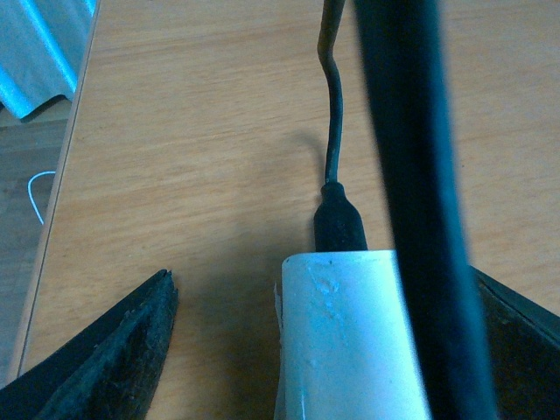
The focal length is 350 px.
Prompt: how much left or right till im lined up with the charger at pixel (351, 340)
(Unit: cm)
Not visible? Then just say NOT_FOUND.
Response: Right 0.8 cm

